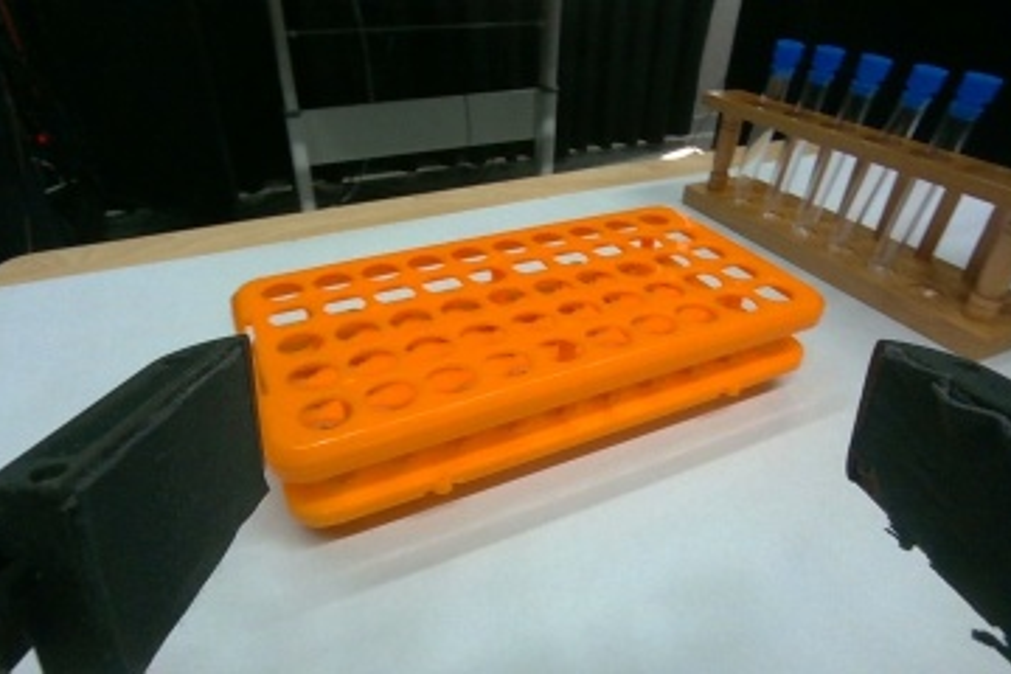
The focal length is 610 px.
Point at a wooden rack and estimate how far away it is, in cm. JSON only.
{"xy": [961, 304], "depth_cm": 33.7}
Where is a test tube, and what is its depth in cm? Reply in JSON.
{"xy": [787, 49], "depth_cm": 38.7}
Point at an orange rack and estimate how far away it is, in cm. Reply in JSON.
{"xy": [459, 358], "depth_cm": 23.1}
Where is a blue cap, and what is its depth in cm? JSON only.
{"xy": [978, 88], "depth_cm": 30.8}
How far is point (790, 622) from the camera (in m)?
0.20
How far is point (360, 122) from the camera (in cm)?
170.1
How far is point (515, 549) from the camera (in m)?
0.22
